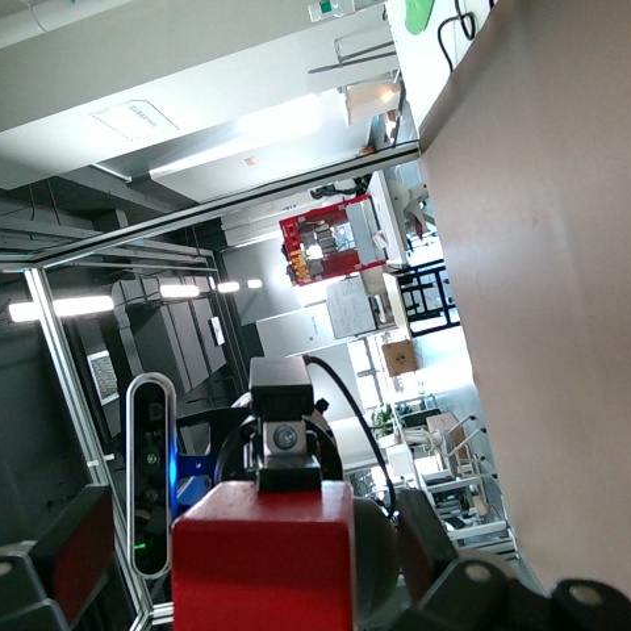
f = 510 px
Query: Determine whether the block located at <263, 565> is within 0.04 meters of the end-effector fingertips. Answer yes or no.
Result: Yes.
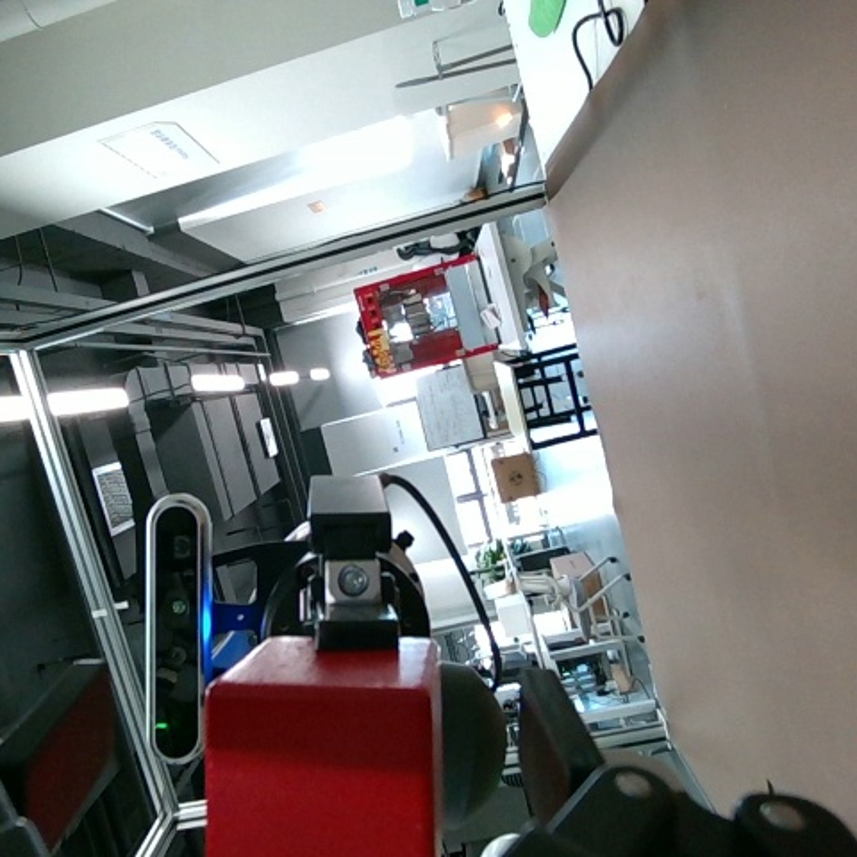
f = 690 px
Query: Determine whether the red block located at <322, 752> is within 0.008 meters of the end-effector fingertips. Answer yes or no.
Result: No.
